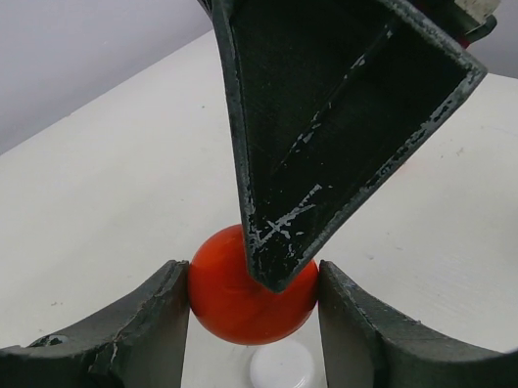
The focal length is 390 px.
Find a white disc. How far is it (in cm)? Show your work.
Pixel: (281, 365)
Endpoints: (251, 382), (313, 363)
Size in pixels = √((313 − 251)² + (382 − 363)²) = 65 px
True size ≈ 5.0 cm
Depth = focal length × true size / size in pixels = 390 × 5.0 / 65 = 30.0 cm
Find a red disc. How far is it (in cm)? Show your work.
Pixel: (240, 311)
Endpoints: (192, 263), (305, 318)
Size in pixels = √((305 − 192)² + (318 − 263)²) = 126 px
True size ≈ 4.5 cm
Depth = focal length × true size / size in pixels = 390 × 4.5 / 126 = 13.9 cm
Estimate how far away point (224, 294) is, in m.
0.131
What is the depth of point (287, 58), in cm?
9.7
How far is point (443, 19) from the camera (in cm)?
9.7
